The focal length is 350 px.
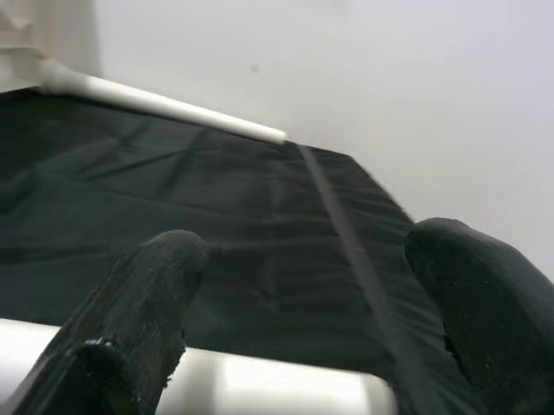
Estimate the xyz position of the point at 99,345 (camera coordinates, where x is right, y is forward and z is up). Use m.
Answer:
(-0.027, 0.053, -0.022)

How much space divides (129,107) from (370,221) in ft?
1.329

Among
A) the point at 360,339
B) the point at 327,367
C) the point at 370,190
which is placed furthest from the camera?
the point at 370,190

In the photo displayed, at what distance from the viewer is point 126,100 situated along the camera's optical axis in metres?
0.543

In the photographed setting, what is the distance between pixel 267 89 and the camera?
582 mm

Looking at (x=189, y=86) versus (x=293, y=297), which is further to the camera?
(x=189, y=86)

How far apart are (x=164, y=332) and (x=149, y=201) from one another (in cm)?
24.4

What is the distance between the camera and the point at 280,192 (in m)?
0.394

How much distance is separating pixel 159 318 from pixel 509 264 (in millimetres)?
68

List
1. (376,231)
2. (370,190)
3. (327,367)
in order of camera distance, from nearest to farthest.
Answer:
(327,367) < (376,231) < (370,190)

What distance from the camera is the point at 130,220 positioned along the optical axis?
0.263 m

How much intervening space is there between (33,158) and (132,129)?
158 mm

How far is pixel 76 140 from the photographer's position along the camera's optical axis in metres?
0.376

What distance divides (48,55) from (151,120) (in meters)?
0.169

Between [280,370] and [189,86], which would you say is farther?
[189,86]

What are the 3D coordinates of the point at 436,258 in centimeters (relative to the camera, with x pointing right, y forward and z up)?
(4.0, 8.7, -1.4)

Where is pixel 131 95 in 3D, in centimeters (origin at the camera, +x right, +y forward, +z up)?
(-22.3, 54.4, 16.3)

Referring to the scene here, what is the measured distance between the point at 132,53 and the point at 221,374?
0.547 meters

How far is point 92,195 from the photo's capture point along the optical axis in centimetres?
28.2

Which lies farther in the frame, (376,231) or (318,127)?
(318,127)

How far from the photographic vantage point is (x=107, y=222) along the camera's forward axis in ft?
0.831

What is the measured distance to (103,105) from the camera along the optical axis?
52.0cm

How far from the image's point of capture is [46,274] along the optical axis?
7.54 inches
